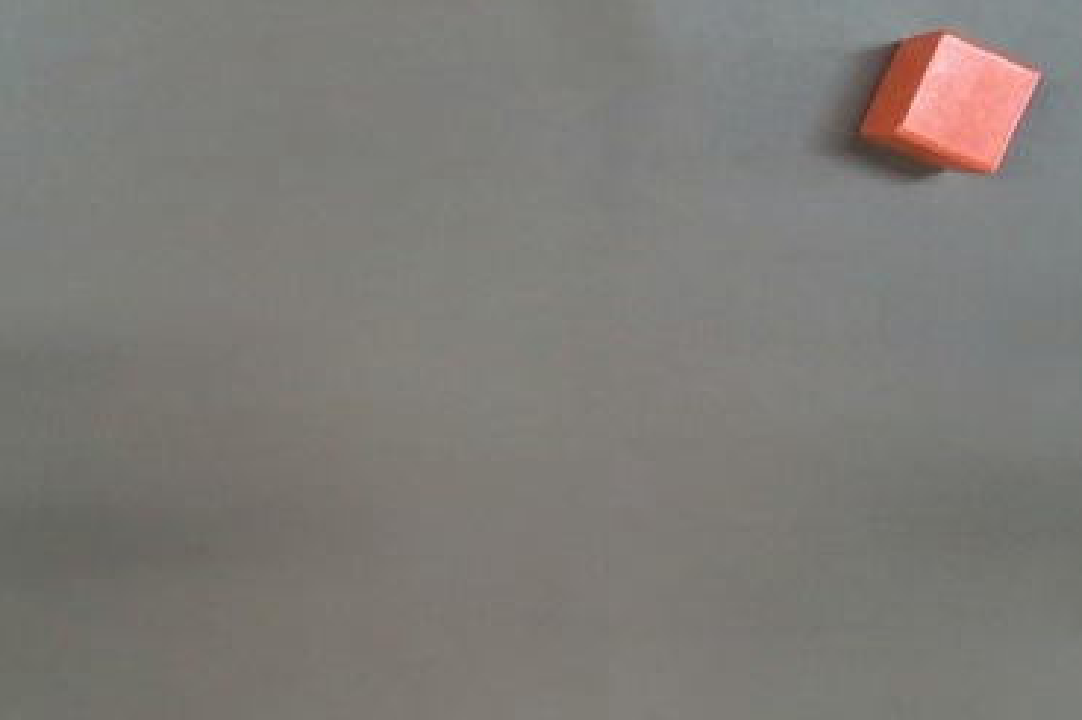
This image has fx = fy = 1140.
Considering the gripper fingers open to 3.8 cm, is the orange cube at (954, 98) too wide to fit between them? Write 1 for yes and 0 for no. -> 1
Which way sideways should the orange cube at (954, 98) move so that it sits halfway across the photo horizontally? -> left
